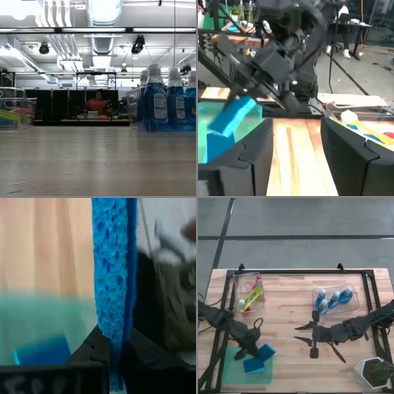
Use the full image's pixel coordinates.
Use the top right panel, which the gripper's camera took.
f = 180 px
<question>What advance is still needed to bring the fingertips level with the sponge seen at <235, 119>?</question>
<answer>159mm.</answer>
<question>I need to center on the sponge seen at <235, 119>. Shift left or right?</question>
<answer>Left.</answer>
